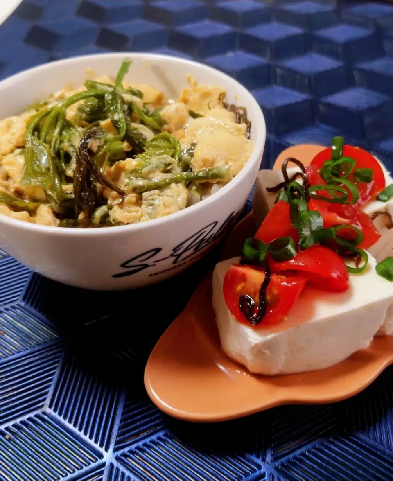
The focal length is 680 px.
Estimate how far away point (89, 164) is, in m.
0.27
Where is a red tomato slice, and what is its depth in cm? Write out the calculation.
Pixel: (252, 286)
Edges: (223, 286), (296, 299)
Apparent size = sqrt((296 - 223)^2 + (299 - 286)^2) = 74 px
True size ≈ 2.9 cm
Distance = focal length * true size / apparent size = 680 * 2.9 / 74 = 26.6 cm
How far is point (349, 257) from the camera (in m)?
0.28
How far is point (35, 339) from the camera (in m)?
0.29
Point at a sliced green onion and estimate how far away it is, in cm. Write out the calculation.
Pixel: (328, 189)
Edges: (308, 190), (348, 196)
Apparent size = sqrt((348 - 308)^2 + (196 - 190)^2) = 40 px
True size ≈ 1.7 cm
Distance = focal length * true size / apparent size = 680 * 1.7 / 40 = 28.9 cm
